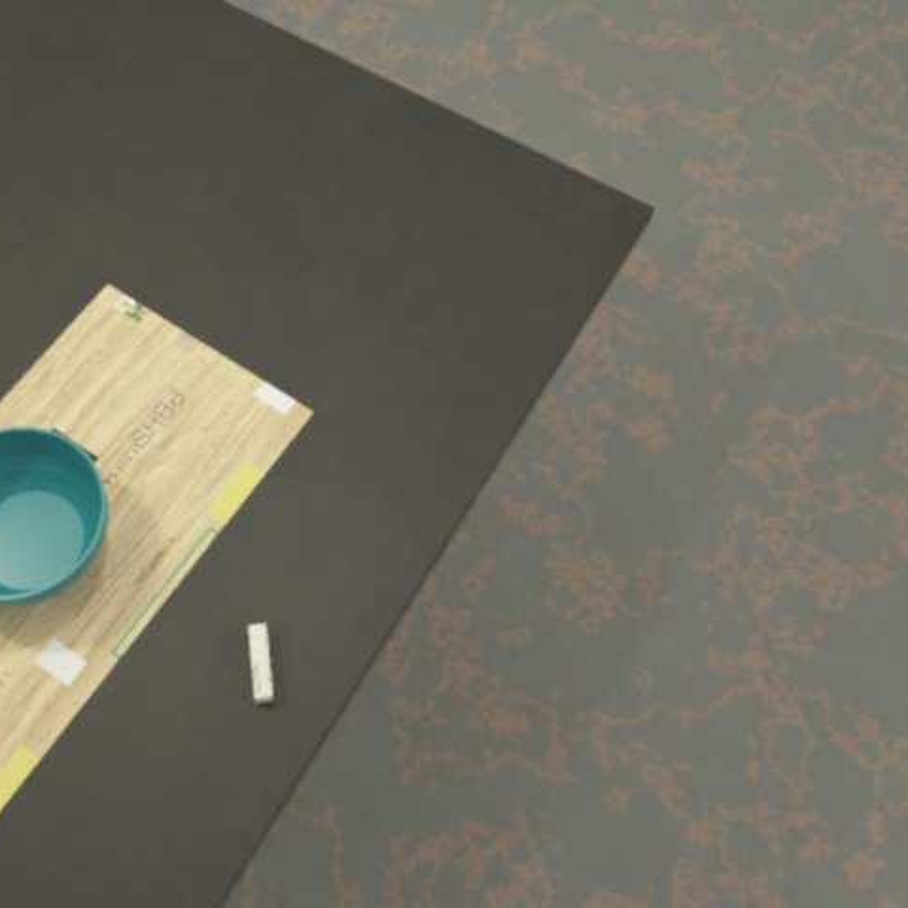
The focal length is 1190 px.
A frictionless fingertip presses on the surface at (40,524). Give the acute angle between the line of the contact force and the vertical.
~0°.
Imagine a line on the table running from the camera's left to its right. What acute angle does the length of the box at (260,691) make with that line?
~81°.
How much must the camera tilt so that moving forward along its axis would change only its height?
~26°.
